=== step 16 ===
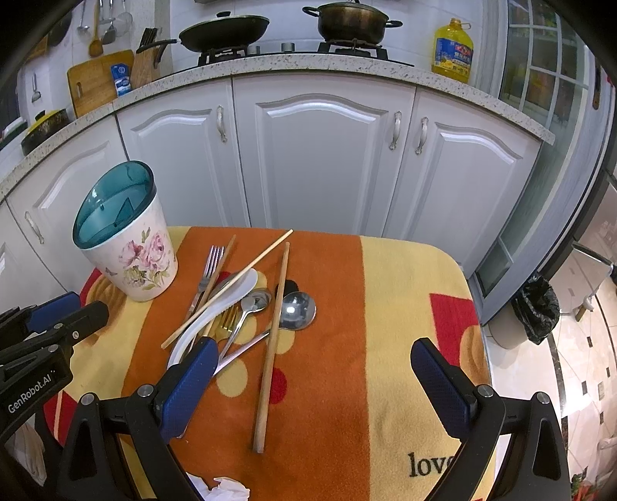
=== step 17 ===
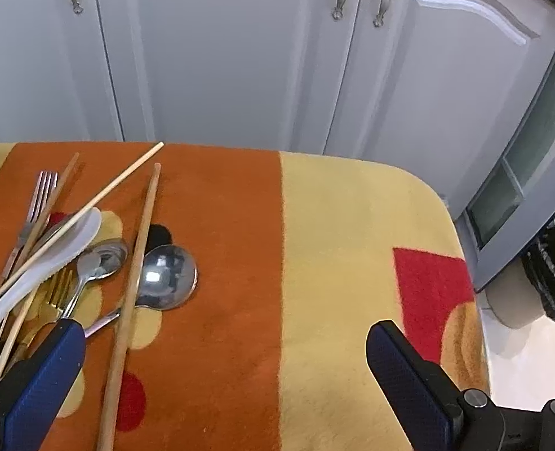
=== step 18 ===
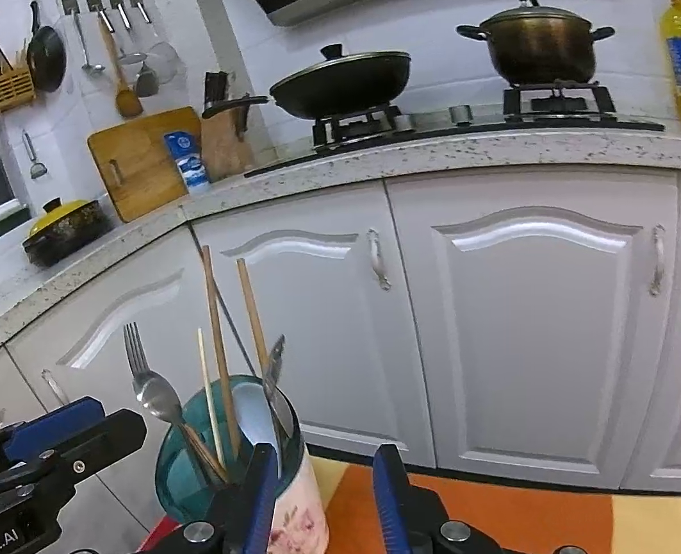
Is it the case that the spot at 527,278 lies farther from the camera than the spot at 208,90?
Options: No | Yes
No
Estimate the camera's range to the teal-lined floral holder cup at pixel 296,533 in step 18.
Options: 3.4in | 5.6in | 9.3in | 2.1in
9.3in
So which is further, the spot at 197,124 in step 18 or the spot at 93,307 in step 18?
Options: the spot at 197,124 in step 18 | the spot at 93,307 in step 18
the spot at 197,124 in step 18
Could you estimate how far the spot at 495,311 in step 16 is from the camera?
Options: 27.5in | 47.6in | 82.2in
27.5in
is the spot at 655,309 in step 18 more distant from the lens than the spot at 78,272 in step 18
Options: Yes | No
No
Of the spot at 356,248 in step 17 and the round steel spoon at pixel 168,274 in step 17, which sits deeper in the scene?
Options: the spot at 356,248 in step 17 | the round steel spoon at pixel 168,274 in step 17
the spot at 356,248 in step 17
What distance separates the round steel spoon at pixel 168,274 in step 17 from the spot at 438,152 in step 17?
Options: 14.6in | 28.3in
28.3in
